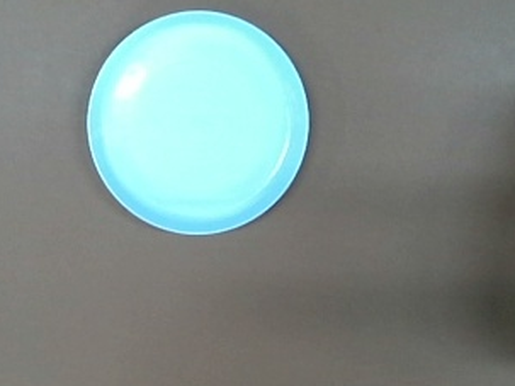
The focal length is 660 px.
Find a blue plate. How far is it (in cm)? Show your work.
Location: (198, 121)
Edges: (148, 222), (247, 23)
Apparent span = √((247 - 148)² + (222 - 23)²) = 222 px
Real span ≈ 18.6 cm
Depth = focal length × real span / apparent span = 660 × 18.6 / 222 = 55.3 cm
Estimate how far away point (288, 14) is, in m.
0.56
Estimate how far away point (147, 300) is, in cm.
60.1
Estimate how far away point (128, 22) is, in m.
0.56
